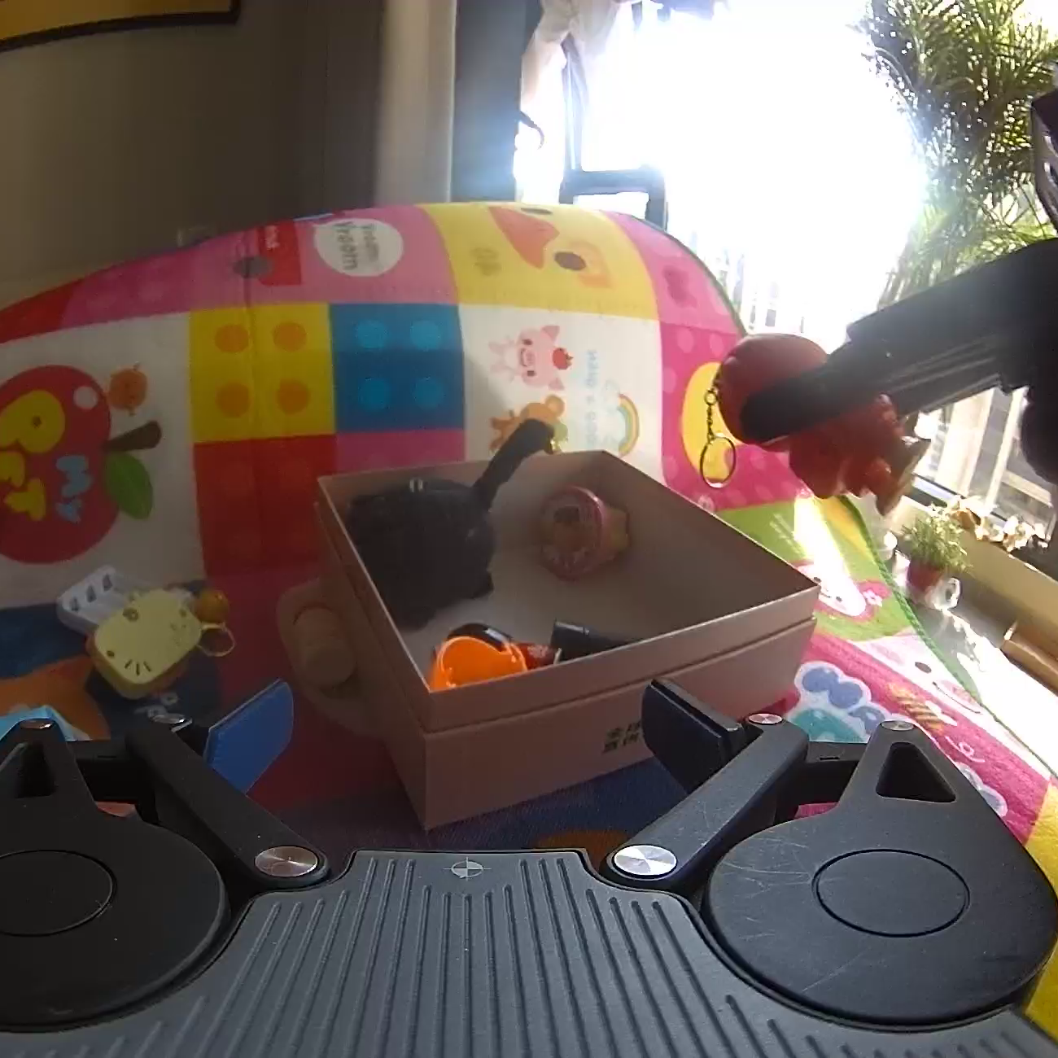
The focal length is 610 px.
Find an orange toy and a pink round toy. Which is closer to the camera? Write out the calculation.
Orange toy: pixel (475, 660), depth: about 25.0 cm
Pink round toy: pixel (577, 530), depth: about 37.0 cm
Comparison: 25.0 < 37.0
Closer: orange toy
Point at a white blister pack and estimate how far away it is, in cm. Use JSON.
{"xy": [97, 595], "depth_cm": 31.9}
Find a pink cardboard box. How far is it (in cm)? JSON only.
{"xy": [626, 709], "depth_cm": 21.8}
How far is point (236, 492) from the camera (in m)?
0.384
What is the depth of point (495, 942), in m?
0.049
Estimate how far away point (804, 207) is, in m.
1.706
